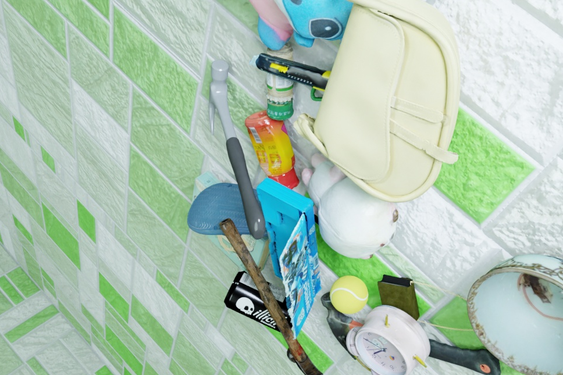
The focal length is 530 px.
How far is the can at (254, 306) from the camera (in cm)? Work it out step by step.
Edges: (226, 295), (292, 325)
Real size ≈ 14.4 cm
Size in pixels = √((292 - 226)² + (325 - 295)²) = 72 px
Depth = focal length · real size / size in pixels = 530 · 14.4 / 72 = 106.0 cm
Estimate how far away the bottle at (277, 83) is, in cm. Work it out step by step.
Edges: (283, 46), (283, 120)
Real size ≈ 10.8 cm
Size in pixels = 120 - 46 = 74 px
Depth = focal length · real size / size in pixels = 530 · 10.8 / 74 = 77.4 cm
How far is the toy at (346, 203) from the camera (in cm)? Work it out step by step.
Edges: (301, 174), (393, 236)
Real size ≈ 16.4 cm
Size in pixels = √((393 - 301)² + (236 - 174)²) = 111 px
Depth = focal length · real size / size in pixels = 530 · 16.4 / 111 = 78.3 cm
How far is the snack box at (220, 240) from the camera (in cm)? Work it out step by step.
Edges: (195, 181), (264, 268)
Real size ≈ 22.6 cm
Size in pixels = √((264 - 195)² + (268 - 181)²) = 111 px
Depth = focal length · real size / size in pixels = 530 · 22.6 / 111 = 107.9 cm
